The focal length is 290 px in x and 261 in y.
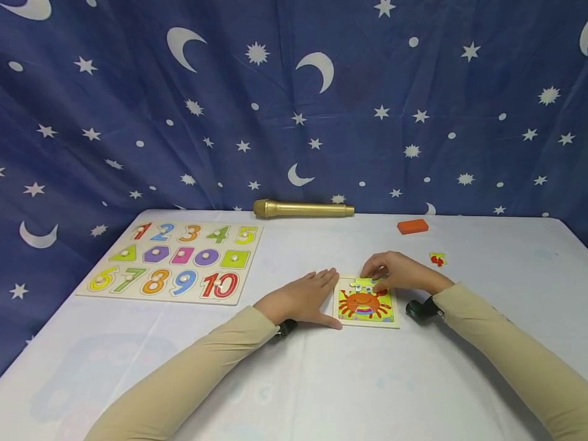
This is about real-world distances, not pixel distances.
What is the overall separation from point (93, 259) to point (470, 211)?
839mm

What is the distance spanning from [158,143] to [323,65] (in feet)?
1.223

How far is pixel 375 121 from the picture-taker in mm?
527

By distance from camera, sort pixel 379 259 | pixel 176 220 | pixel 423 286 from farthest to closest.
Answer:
pixel 176 220, pixel 379 259, pixel 423 286

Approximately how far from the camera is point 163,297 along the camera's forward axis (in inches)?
21.15

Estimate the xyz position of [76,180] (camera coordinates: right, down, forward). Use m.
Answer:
(-0.412, -0.086, 0.593)

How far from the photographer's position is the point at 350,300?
1.649ft

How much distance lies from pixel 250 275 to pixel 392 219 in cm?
34.9

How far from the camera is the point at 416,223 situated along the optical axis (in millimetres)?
635

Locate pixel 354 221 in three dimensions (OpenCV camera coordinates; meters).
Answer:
(0.144, 0.003, 0.673)

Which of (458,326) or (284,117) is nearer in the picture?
(458,326)

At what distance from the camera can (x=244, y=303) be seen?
1.701 ft

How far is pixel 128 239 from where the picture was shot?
25.93 inches

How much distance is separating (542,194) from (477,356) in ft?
1.488

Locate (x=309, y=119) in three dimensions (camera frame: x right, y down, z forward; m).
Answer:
(0.030, -0.205, 0.538)

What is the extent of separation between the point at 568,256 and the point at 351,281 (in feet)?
1.501

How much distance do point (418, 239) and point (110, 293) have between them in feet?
1.982

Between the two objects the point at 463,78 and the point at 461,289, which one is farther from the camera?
the point at 463,78

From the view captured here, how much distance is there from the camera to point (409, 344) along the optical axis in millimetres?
440

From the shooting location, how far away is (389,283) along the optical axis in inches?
19.28

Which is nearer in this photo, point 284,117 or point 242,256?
point 284,117

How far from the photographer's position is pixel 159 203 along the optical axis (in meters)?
0.750

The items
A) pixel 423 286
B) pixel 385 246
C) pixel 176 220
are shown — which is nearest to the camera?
pixel 423 286
